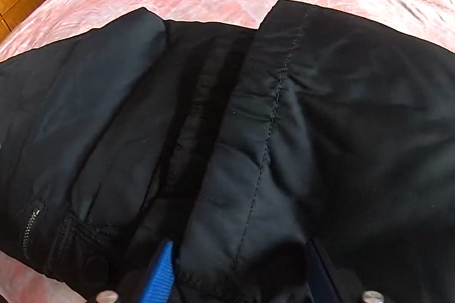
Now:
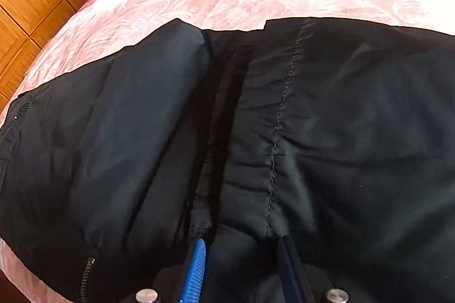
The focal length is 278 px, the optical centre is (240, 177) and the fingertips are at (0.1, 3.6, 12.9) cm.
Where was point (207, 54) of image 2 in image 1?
[165, 39]
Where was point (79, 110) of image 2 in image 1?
[42, 80]
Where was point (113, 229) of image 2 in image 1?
[60, 182]
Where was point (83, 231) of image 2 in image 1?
[32, 184]
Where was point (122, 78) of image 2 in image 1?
[85, 54]
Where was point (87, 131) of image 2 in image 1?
[48, 97]
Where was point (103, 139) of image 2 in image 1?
[61, 104]
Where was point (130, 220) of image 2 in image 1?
[75, 175]
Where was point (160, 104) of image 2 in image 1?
[117, 77]
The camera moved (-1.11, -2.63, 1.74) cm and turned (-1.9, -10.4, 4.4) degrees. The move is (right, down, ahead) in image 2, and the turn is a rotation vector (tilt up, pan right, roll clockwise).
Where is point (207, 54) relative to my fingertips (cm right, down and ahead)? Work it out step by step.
In image 1: (165, 39)
Lens distortion: too large to triangulate
Depth by eye ≈ 20.8 cm
Right of the camera ≈ -2.7 cm
Down from the camera ≈ -10.0 cm
From the fingertips = (right, down, depth) − fingertips = (-2.7, -10.0, 20.8) − (0.1, 3.6, 12.9) = (-2.8, -13.6, 7.9) cm
Is that point where the fingertips would close? no
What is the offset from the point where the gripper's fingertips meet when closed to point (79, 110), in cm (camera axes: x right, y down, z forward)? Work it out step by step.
In image 1: (42, 80)
Lens distortion: too large to triangulate
Depth by eye ≈ 21.7 cm
Right of the camera ≈ -14.6 cm
Down from the camera ≈ -6.1 cm
From the fingertips = (right, down, depth) − fingertips = (-14.6, -6.1, 21.7) − (0.1, 3.6, 12.9) = (-14.7, -9.7, 8.8) cm
Is that point where the fingertips would close? no
